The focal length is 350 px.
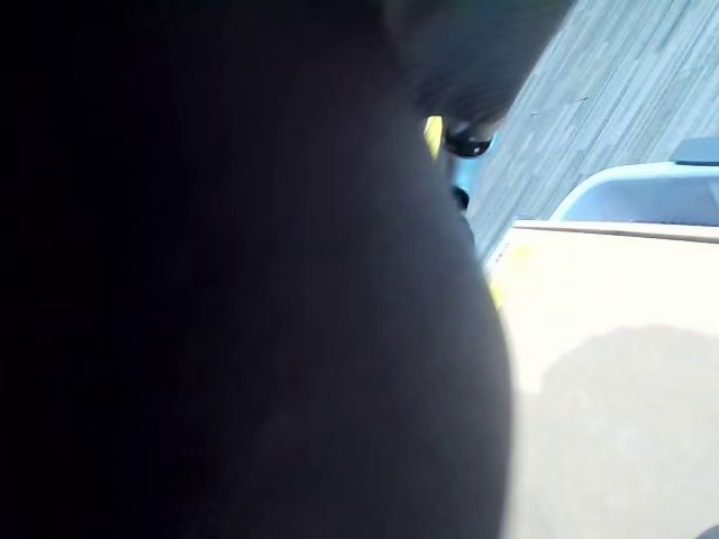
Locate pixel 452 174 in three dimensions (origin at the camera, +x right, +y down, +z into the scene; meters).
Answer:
(0.036, -0.037, 0.114)

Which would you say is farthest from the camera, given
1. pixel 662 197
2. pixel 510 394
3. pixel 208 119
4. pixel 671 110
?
pixel 671 110

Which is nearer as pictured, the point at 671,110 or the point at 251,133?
the point at 251,133

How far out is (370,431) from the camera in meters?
0.063

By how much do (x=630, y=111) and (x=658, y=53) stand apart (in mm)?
191

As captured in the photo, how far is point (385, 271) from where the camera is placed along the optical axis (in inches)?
2.46

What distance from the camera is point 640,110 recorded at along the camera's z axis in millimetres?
995

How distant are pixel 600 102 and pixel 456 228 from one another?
1469mm

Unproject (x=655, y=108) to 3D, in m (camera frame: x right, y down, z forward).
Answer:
(0.856, -0.492, 0.956)

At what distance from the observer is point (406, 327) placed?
6.7 cm

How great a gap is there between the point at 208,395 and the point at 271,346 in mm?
10

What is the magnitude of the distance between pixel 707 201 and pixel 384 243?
16.45 inches

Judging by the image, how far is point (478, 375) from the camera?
0.257ft

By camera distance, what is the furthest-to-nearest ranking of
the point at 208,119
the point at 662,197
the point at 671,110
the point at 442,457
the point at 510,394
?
the point at 671,110, the point at 662,197, the point at 510,394, the point at 442,457, the point at 208,119

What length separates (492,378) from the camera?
82 millimetres

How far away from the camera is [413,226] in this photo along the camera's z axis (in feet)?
0.221

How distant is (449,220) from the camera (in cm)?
7.8

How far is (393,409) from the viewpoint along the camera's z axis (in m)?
0.067

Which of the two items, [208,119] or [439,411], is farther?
[439,411]

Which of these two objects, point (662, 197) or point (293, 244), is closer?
point (293, 244)

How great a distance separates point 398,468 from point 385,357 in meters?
0.019

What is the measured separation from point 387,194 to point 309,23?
2.8cm

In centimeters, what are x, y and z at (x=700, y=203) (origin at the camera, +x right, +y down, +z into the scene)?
(32.9, -7.8, 32.1)
